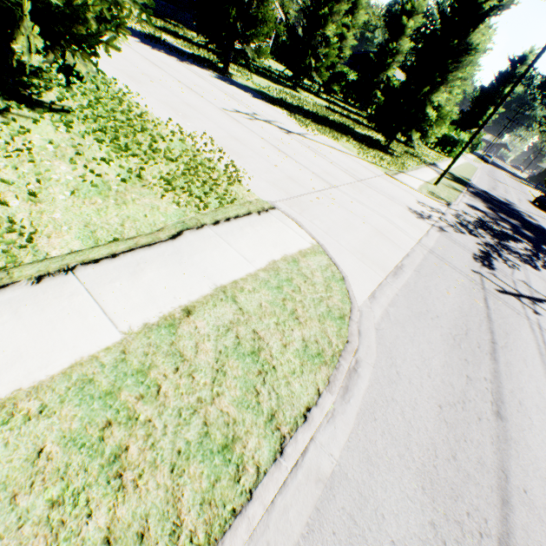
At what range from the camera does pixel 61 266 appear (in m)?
3.27

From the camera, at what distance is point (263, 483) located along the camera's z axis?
8.12ft

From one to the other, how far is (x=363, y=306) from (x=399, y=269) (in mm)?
2316

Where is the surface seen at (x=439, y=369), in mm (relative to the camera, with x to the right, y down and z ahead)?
(2787, 1608, 4635)

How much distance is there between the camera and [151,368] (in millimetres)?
2826

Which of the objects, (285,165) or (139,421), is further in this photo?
(285,165)

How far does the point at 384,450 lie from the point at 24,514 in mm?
3314

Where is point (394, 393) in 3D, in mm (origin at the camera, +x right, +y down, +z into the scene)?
(1714, 1699, 3914)

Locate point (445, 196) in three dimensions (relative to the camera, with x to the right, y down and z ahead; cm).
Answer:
(955, -423, 1527)

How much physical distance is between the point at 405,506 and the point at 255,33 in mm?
19958

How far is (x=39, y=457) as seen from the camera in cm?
207

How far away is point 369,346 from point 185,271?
3047 millimetres

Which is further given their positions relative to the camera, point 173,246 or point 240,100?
point 240,100

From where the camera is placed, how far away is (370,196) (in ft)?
33.3

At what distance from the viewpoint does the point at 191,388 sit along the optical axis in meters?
2.83

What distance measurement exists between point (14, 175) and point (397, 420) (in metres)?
6.50

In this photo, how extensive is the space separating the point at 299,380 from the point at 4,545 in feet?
8.51

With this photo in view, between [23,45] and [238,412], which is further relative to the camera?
[23,45]

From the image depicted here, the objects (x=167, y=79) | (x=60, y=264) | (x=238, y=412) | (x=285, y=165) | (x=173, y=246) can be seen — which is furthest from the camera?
(x=167, y=79)

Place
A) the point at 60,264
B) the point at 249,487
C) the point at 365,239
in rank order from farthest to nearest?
the point at 365,239
the point at 60,264
the point at 249,487

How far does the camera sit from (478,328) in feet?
20.2

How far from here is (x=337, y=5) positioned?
70.8 ft

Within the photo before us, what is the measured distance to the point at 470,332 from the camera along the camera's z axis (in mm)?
5864
